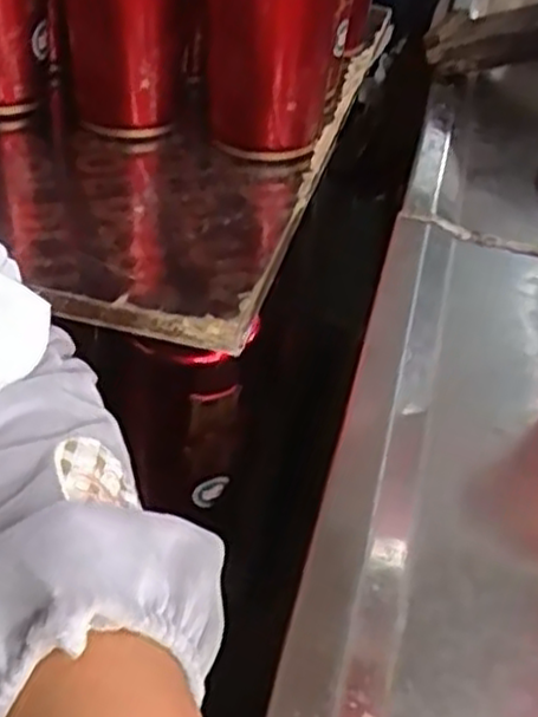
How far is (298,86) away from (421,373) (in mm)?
212

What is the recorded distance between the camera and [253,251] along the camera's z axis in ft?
1.601

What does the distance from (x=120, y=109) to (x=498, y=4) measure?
0.608m

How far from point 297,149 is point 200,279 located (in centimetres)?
16.2

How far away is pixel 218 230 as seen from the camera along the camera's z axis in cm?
49.9

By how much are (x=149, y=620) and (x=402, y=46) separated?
113.1 centimetres

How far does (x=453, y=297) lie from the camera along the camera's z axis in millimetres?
546

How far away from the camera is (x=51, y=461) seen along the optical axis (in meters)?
0.285

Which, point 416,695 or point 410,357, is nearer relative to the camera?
point 416,695

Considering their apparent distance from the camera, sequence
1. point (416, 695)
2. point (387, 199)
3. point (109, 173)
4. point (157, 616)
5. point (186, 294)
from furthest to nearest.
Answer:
point (387, 199) → point (109, 173) → point (186, 294) → point (416, 695) → point (157, 616)

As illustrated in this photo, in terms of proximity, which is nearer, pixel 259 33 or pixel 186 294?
pixel 186 294

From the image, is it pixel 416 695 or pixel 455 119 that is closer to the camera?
pixel 416 695

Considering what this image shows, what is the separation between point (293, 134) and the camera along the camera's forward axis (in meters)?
0.579

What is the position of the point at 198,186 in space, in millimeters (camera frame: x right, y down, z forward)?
(-47, -113, 551)

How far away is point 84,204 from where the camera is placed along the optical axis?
1.710ft

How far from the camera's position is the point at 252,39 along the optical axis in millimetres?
537

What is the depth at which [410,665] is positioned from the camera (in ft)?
1.147

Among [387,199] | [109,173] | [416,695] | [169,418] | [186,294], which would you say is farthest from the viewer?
[387,199]

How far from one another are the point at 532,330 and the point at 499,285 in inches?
1.59

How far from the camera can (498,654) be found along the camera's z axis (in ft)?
1.188

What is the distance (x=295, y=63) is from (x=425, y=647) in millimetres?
363

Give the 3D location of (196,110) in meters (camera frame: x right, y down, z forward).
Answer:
(-0.058, -0.202, 0.679)

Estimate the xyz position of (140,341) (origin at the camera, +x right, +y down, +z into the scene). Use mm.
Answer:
(-75, -10, 490)
